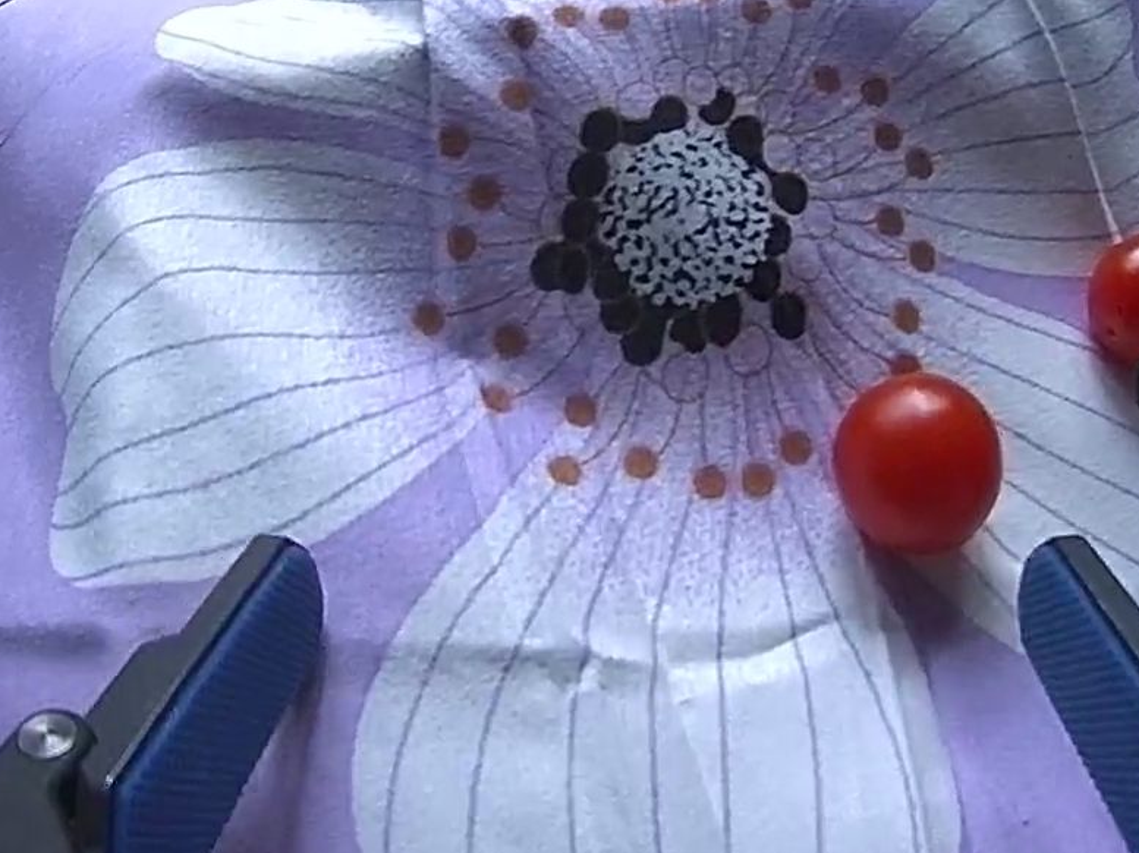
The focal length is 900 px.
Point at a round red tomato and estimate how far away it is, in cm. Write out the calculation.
Position in the image: (919, 466)
Opposite edges: (917, 373), (917, 554)
Apparent span = 554 - 373 = 181 px
True span ~ 2.9 cm
Depth = focal length * true span / apparent span = 900 * 2.9 / 181 = 14.4 cm
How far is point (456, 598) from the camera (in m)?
0.12
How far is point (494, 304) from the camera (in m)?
0.15
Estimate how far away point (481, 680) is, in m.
0.12
